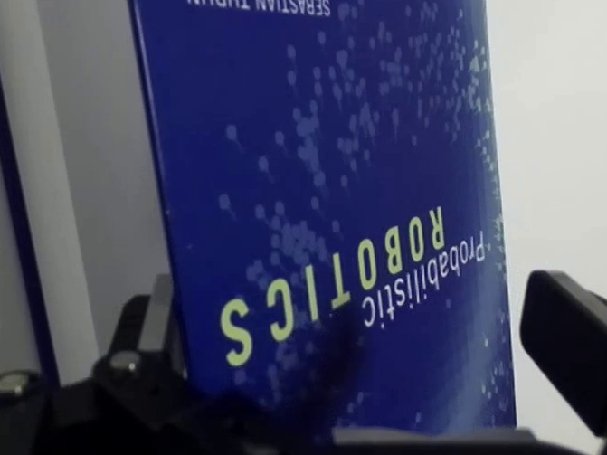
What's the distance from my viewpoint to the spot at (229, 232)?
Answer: Roughly 15.2cm from the viewpoint.
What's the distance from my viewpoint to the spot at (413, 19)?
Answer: Roughly 22.4cm from the viewpoint.
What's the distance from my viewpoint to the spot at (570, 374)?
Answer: Roughly 15.2cm from the viewpoint.
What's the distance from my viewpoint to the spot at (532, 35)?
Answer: Roughly 37.3cm from the viewpoint.
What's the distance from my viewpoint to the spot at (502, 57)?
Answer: Roughly 35.3cm from the viewpoint.
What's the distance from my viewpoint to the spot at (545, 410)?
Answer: Roughly 40.1cm from the viewpoint.
